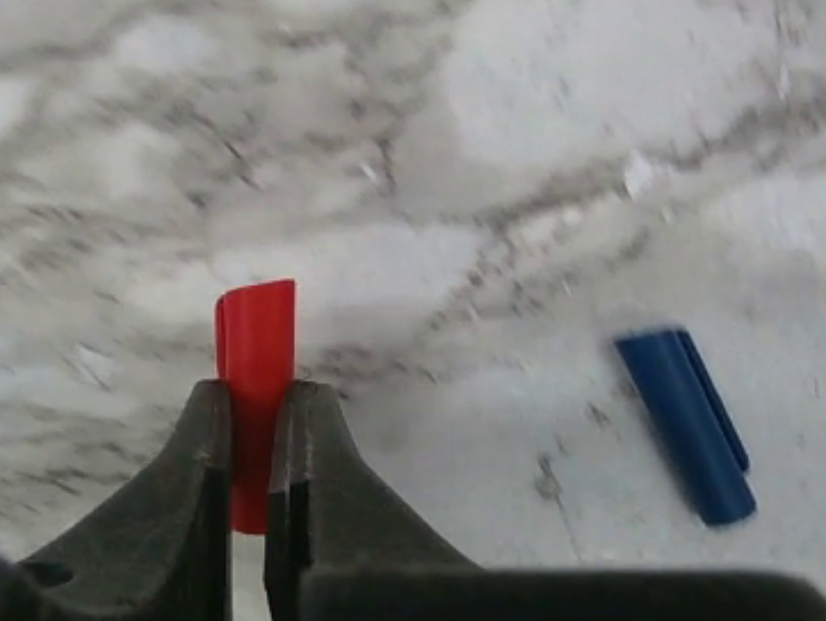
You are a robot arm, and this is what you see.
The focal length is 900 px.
How long does the blue cap seen at column 665, row 366 measure from end to end?
1.6 in
dist the red cap seen at column 254, row 313 to the blue cap seen at column 665, row 366?
3.3 in
The blue cap seen at column 665, row 366: how wide?
0.6 in
Please tell me whether the red cap seen at column 254, row 313 or the blue cap seen at column 665, row 366 is farther from the camera.
the blue cap
